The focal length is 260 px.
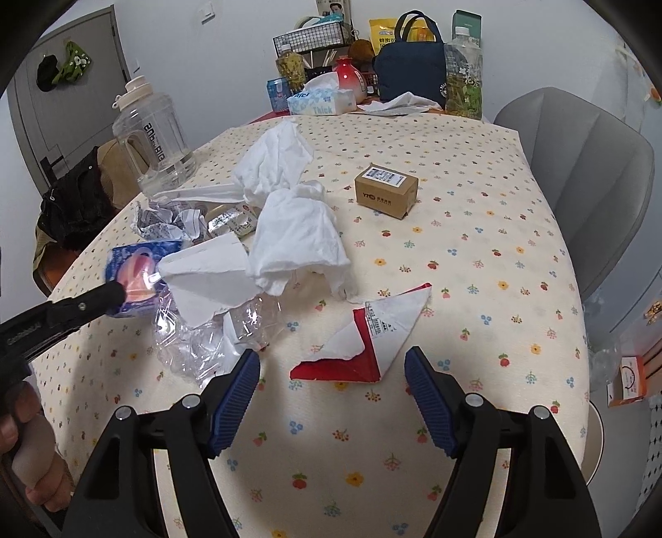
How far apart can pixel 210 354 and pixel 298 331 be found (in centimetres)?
5.4

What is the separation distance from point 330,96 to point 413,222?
0.414 metres

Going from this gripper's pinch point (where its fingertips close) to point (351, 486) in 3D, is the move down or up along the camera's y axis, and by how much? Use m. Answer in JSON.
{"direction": "down", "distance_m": 0.055}

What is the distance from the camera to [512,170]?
246mm

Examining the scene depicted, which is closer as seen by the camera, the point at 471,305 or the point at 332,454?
the point at 332,454

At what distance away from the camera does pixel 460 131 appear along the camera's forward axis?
0.340m

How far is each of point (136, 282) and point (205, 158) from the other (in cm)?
39.8

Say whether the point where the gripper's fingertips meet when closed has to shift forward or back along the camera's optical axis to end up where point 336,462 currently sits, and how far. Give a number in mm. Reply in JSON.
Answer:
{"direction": "back", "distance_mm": 32}

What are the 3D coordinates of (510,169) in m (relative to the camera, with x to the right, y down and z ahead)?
(0.236, -0.150, 0.249)

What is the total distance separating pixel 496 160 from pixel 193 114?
1.448 meters

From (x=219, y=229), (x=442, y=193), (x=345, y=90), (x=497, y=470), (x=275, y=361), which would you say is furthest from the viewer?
(x=345, y=90)

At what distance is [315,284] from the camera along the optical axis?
168 millimetres

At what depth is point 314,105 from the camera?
454 millimetres

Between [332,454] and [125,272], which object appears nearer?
[332,454]

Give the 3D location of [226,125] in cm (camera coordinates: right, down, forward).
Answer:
(-53.4, -80.7, 102.9)

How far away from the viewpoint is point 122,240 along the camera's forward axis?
0.279 meters

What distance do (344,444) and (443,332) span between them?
0.081 metres

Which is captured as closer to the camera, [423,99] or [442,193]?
[442,193]

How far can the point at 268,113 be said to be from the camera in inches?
26.32

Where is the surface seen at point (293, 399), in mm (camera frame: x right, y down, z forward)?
(-19, 59, 120)

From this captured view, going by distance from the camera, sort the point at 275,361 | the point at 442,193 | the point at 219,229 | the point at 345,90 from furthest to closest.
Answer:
the point at 345,90 > the point at 442,193 > the point at 219,229 > the point at 275,361

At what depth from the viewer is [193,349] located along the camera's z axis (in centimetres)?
13.1

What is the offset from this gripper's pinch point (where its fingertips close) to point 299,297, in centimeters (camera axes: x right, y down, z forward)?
(-2.1, -2.8, 3.4)

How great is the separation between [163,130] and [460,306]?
1.508 ft

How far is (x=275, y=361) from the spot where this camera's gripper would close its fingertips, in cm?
3.4

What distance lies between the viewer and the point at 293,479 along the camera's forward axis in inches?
3.65

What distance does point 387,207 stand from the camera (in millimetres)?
199
